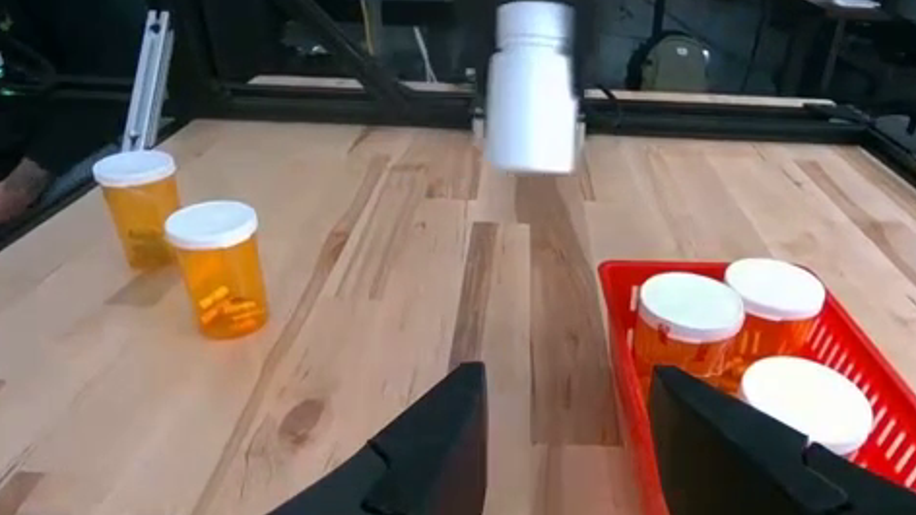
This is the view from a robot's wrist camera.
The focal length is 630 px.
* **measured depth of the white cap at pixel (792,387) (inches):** 9
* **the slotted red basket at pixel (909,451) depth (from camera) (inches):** 9
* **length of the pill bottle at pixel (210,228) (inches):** 3
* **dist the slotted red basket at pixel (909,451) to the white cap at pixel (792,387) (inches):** 2
